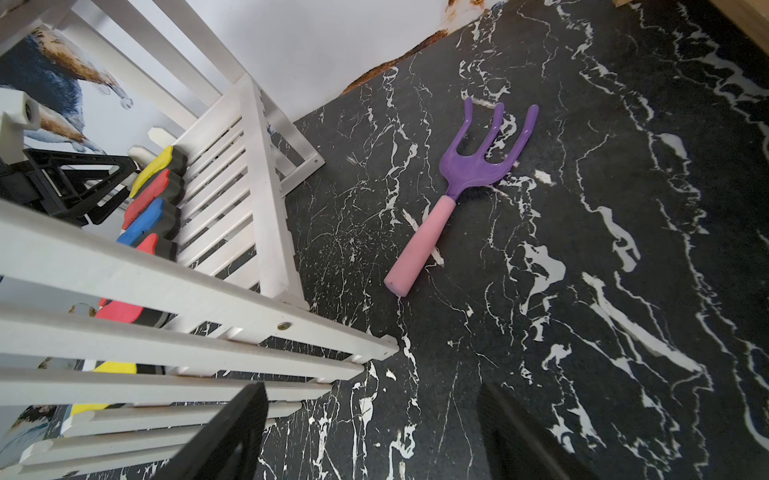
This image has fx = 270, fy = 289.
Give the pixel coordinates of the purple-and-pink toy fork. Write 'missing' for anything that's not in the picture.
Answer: (x=478, y=166)
